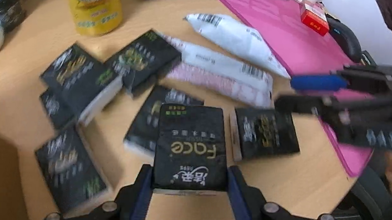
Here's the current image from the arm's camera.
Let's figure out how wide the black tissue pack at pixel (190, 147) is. Just about 4.4 cm.
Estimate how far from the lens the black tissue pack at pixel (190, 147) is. Depth: 11.8 cm.
